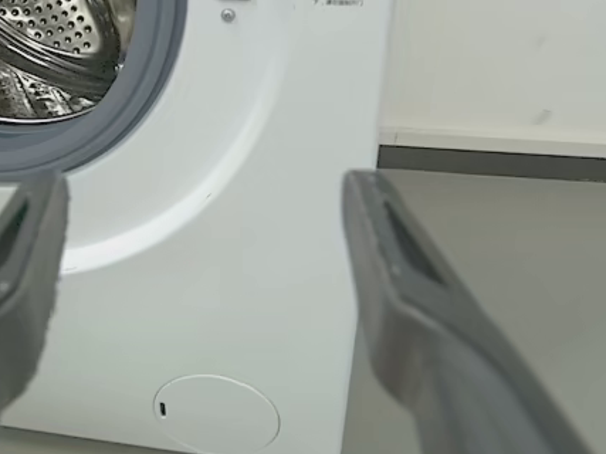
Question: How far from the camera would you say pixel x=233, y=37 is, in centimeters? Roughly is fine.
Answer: 45

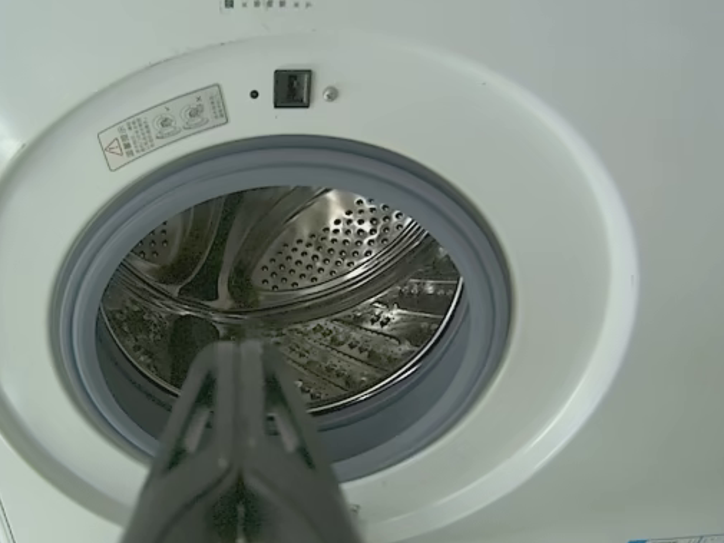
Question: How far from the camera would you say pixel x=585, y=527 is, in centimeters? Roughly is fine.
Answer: 69

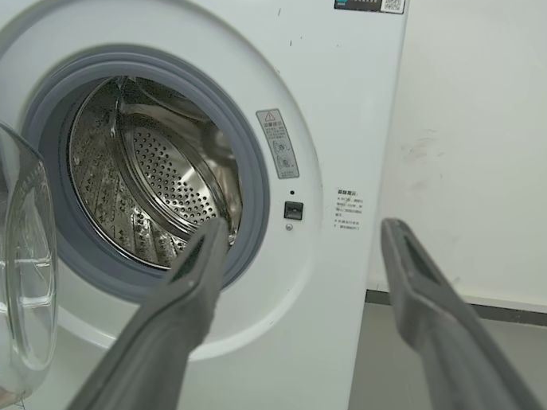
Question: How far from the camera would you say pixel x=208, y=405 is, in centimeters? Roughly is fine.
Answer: 59

